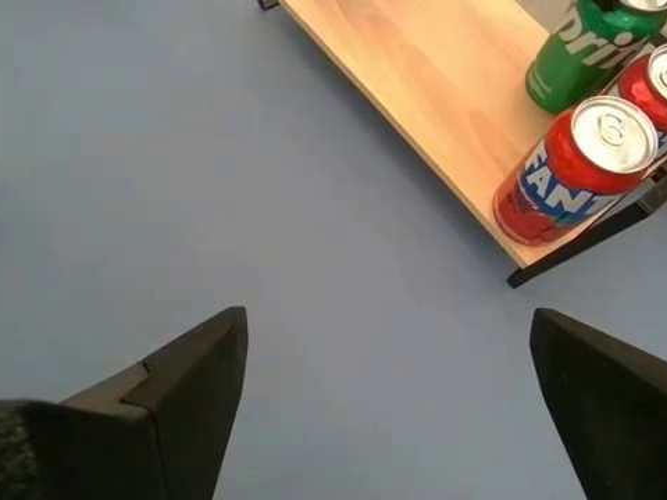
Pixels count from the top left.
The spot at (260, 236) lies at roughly 0.41 m from the camera.
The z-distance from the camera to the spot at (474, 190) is 0.39 m.
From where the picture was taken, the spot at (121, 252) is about 0.40 m away.
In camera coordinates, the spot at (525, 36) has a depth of 0.45 m.
